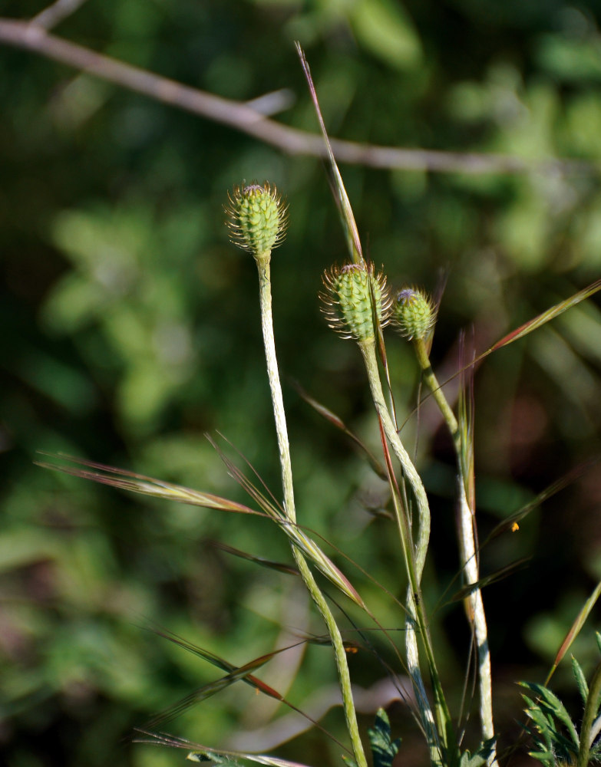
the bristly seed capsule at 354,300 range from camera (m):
0.18
